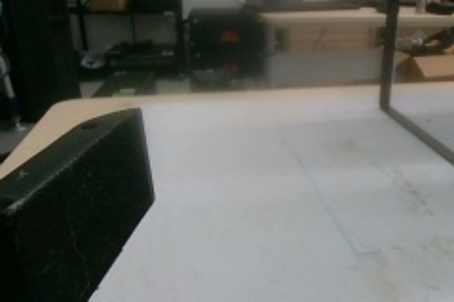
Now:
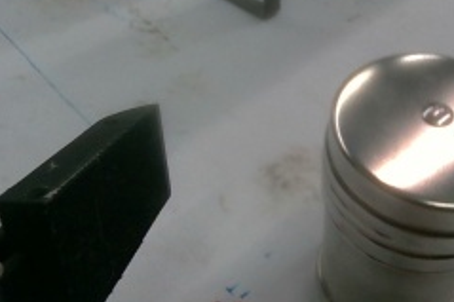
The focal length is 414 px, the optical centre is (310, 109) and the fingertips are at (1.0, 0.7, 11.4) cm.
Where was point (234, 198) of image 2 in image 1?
out of view
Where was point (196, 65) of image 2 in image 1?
[449, 233]
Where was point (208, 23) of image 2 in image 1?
out of view
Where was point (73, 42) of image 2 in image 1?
[347, 182]
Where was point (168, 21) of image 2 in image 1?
[426, 188]
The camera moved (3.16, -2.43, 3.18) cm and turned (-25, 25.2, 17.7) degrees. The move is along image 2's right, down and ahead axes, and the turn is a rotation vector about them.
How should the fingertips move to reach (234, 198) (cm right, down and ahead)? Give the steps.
Match in image 1: out of view, so can't triangulate
Estimated depth ≈ 15.8 cm
Right of the camera = (x - centre x) × depth / focal length = (234 - 310) × 15.8 / 414 = -2.9 cm
Down from the camera = (y - centre y) × depth / focal length = (198 - 109) × 15.8 / 414 = 3.4 cm
From the fingertips = (right, down, depth) - fingertips = (-2.9, 3.4, 15.8) - (1.0, 0.7, 11.4) = (-3.9, 2.7, 4.4) cm
Between the fingers? no
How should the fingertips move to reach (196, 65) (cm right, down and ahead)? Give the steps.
Match in image 1: (449, 233)
Lens distortion: small
Corrected for the turn = (449, 233) rotated by (25, -25.2, -17.7) degrees = (262, 30)
Parallax in x = 262 - 196 = 66 px
Pixels from centre = 262 - 310 = -48 px
Depth = (focal length × move right - pixels from centre × move ahead) / parallax = (414 × 3.16 - (-48) × 3.18) / 66 = (1308.24 - (-152.64)) / 66 = 1460.88 / 66 = 22.1 cm
Right of the camera = (x - centre x) × depth / focal length = (196 - 310) × 22.1 / 414 = -6.1 cm
Down from the camera = (y - centre y) × depth / focal length = (65 - 109) × 22.1 / 414 = -2.3 cm
From the fingertips = (right, down, depth) - fingertips = (-6.1, -2.3, 22.1) - (1.0, 0.7, 11.4) = (-7.1, -3.0, 10.7) cm
Between the fingers? no
